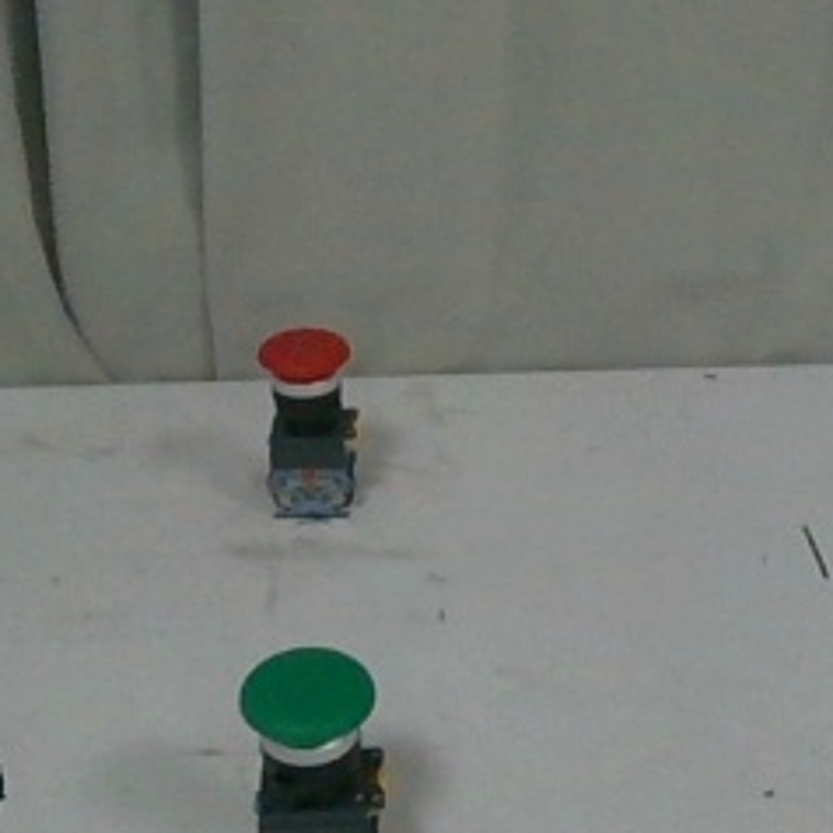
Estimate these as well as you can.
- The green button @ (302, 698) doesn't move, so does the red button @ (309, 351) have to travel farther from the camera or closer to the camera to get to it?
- Closer
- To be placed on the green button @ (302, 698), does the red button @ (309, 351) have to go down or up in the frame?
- Down
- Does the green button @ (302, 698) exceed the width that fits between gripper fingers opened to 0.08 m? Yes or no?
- No
